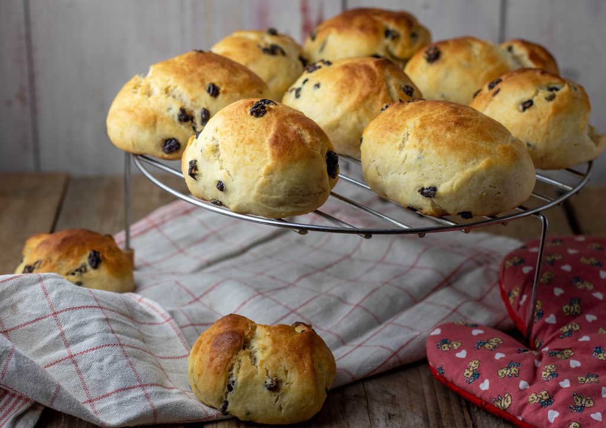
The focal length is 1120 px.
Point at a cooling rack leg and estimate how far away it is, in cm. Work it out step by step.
Location: (536, 279)
Edges: (526, 346), (544, 215)
Apparent size = √((544 − 526)² + (346 − 215)²) = 132 px
Physical size ≈ 8.1 cm
Depth = focal length × physical size / apparent size = 1120 × 8.1 / 132 = 68.7 cm
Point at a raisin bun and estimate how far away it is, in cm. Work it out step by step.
Location: (445, 160)
Edges: (363, 142), (534, 179)
Apparent size = √((534 − 363)² + (179 − 142)²) = 175 px
Physical size ≈ 9.9 cm
Depth = focal length × physical size / apparent size = 1120 × 9.9 / 175 = 63.4 cm
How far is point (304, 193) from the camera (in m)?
0.624
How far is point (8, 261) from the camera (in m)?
0.837
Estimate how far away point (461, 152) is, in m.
0.629
